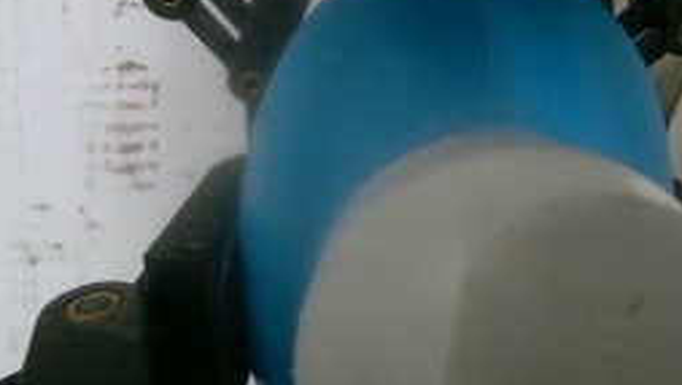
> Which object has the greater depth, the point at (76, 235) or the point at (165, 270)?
That would be the point at (76, 235).
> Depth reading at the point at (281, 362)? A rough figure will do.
About 8 centimetres.
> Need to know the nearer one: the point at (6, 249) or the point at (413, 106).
the point at (413, 106)
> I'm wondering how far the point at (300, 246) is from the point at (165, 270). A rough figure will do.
2 centimetres or so.
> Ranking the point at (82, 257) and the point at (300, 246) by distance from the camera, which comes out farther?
The point at (82, 257) lies farther out.
